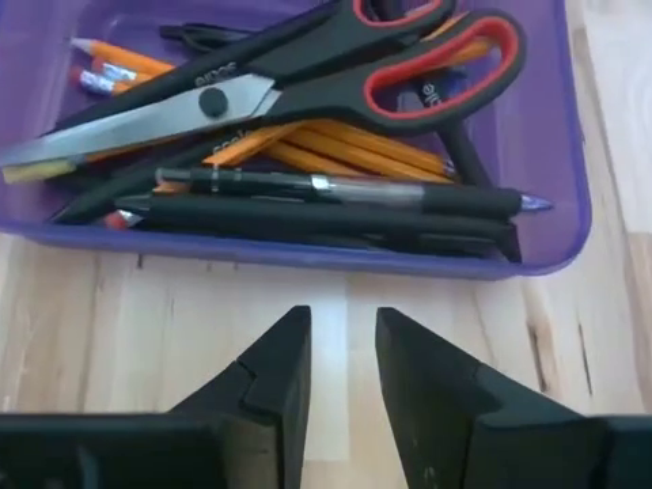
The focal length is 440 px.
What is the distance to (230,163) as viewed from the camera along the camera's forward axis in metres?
0.161

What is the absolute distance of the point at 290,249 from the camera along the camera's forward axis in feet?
0.489

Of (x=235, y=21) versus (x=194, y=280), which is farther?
(x=235, y=21)

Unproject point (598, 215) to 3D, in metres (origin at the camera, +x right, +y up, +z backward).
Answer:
(0.126, 0.014, -0.209)

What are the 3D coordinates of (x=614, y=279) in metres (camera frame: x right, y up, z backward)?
(0.129, -0.016, -0.201)

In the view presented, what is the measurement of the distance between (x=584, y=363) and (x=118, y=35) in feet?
0.817

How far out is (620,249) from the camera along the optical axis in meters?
0.206

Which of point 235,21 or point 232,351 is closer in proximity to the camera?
point 232,351

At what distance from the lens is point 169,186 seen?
152 mm

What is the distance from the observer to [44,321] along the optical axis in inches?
6.29

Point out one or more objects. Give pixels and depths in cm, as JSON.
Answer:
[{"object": "red-handled scissors", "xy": [273, 75], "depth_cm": 16.0}]

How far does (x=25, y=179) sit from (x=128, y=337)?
68 millimetres

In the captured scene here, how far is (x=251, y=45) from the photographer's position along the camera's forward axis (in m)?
0.167

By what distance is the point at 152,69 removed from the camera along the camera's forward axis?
0.183 meters

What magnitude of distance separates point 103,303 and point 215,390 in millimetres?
123

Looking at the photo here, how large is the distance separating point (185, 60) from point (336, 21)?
0.238 feet

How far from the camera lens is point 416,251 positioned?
165 mm

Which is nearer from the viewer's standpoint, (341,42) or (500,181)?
(341,42)
